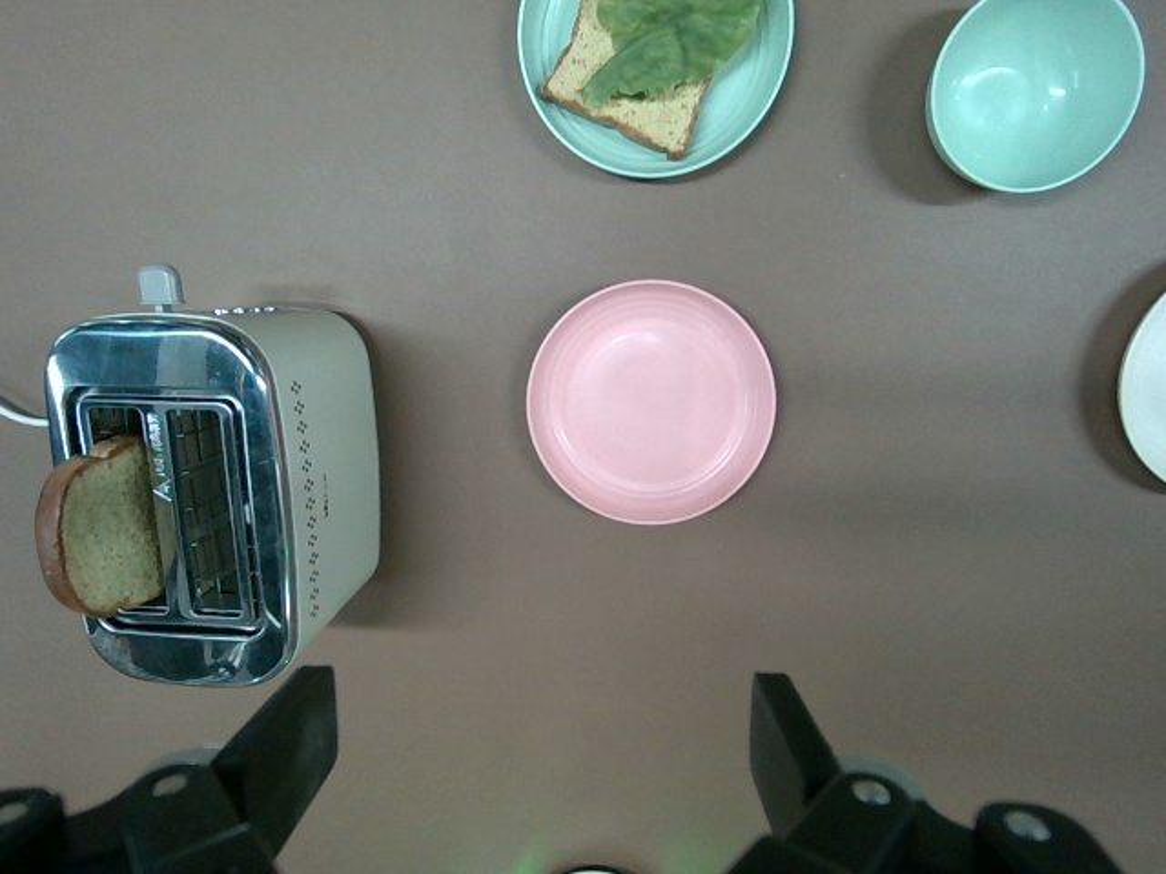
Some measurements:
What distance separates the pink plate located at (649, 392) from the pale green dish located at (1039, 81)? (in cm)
Roughly 35.7 cm.
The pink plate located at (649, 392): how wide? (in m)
Roughly 0.200 m.
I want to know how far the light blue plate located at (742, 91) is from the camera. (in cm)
Roughly 51.7 cm.
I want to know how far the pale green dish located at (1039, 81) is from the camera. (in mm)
Roughly 499 mm.
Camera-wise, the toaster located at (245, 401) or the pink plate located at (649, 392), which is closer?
The toaster.
